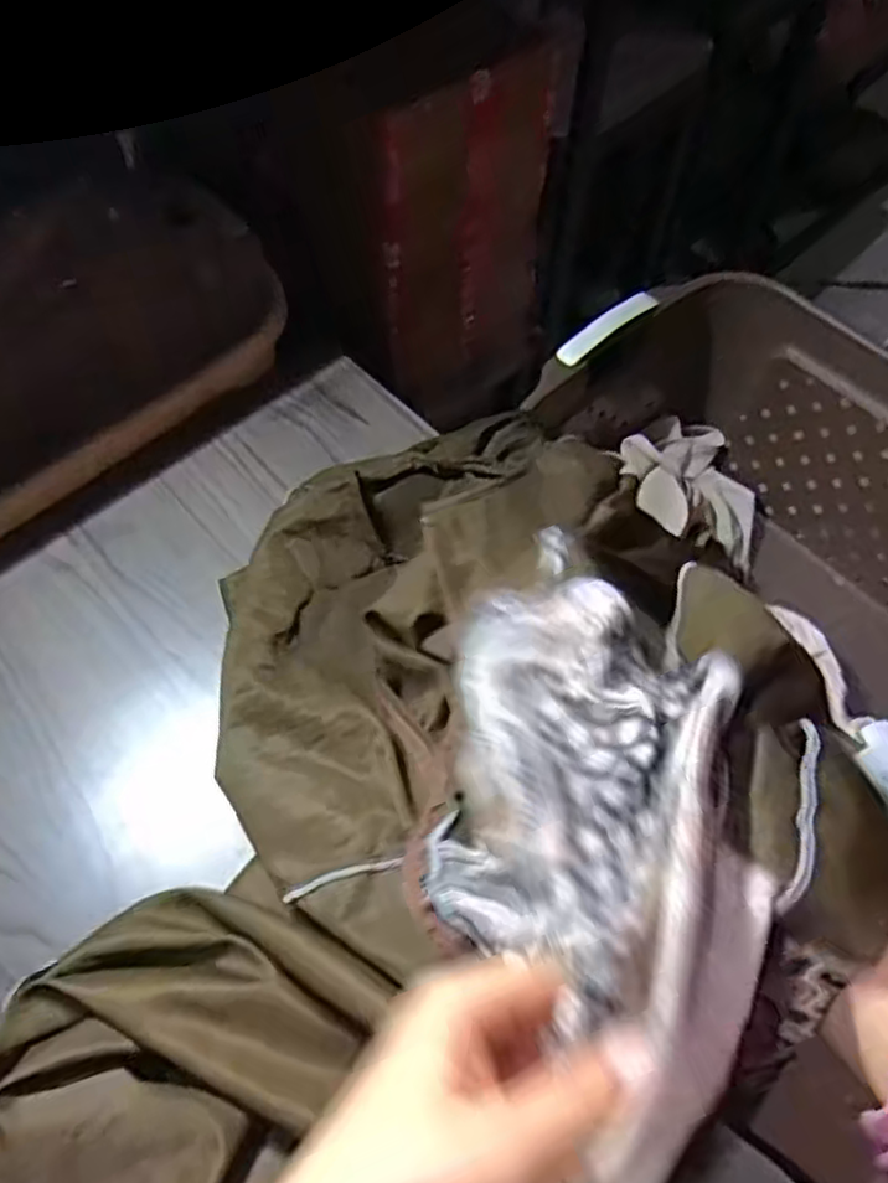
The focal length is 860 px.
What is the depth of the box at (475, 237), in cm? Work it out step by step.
Edges: (468, 76), (444, 424)
True span ≈ 35.6 cm
Span in the image = √((468 − 444)² + (424 − 76)²) = 349 px
Depth = focal length × true span ÷ span in the image = 860 × 35.6 ÷ 349 = 87.7 cm
